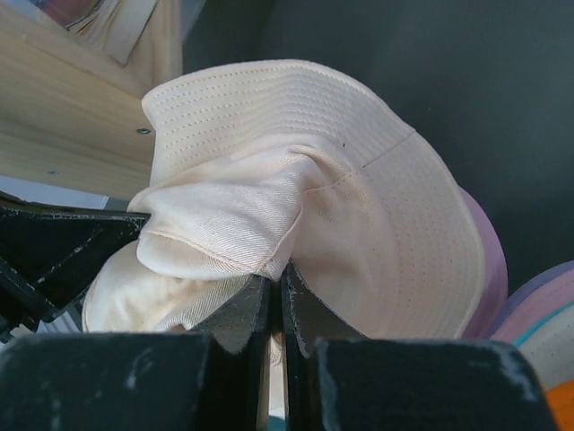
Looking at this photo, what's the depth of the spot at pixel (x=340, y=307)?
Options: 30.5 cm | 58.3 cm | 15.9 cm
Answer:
15.9 cm
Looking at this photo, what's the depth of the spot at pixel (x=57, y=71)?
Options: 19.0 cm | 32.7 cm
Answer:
19.0 cm
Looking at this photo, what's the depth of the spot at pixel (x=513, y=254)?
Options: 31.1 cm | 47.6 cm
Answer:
31.1 cm
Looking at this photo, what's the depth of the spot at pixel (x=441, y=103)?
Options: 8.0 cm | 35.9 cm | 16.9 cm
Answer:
35.9 cm
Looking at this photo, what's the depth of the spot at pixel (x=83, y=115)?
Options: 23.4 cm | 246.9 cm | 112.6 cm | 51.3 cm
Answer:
23.4 cm
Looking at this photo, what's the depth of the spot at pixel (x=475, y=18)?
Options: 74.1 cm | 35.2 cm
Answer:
35.2 cm
